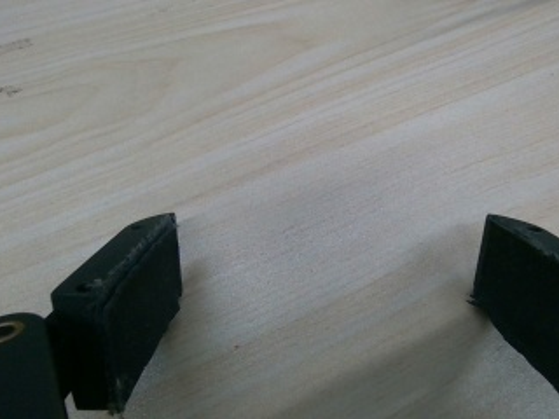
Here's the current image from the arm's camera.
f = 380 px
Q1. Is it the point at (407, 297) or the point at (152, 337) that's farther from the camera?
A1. The point at (407, 297).

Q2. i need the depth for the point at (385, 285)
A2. 113 mm.

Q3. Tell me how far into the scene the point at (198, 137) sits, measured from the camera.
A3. 142 mm.

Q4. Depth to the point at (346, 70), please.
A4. 153 mm.

